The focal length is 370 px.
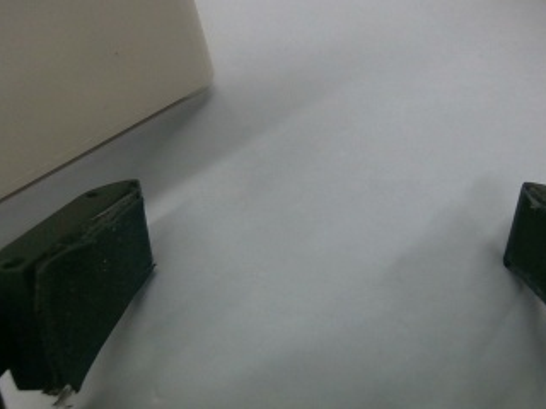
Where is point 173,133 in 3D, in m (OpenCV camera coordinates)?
(-0.027, -0.019, 0.102)

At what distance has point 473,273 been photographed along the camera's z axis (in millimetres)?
82

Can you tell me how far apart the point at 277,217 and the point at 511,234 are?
53mm

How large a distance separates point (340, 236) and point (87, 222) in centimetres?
5.3

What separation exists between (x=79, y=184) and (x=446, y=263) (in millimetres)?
92

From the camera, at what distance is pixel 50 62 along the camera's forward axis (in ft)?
0.252

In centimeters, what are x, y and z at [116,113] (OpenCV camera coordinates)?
(-3.9, -2.3, 9.5)

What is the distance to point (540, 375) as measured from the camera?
73mm

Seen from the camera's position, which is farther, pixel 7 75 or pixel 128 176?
pixel 128 176

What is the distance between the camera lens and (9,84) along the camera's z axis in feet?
0.248

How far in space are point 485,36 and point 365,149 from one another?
0.204 ft

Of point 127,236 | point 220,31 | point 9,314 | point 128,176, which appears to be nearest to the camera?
point 9,314

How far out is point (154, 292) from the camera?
0.084 m

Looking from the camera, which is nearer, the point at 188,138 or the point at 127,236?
the point at 127,236

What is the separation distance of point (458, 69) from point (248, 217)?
0.078m

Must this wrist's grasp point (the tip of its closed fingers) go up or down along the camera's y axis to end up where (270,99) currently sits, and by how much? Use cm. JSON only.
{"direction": "up", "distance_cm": 3.6}

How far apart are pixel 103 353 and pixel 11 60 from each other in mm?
60

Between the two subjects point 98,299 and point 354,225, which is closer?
point 98,299

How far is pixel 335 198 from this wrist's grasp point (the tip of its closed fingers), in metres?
0.021

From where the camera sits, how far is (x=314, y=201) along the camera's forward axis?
0.092 m

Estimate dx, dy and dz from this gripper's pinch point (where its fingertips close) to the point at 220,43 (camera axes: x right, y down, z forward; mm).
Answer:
(-36, -57, 5)

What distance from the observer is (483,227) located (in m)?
0.087

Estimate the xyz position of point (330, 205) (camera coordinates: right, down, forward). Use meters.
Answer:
(0.014, 0.000, 0.091)

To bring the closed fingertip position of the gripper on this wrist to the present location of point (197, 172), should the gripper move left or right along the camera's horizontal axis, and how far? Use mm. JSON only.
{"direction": "left", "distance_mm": 39}

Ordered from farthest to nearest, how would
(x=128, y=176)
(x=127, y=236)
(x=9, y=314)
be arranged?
(x=128, y=176) > (x=127, y=236) > (x=9, y=314)

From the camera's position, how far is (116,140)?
0.101 metres

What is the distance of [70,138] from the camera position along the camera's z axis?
0.304 ft
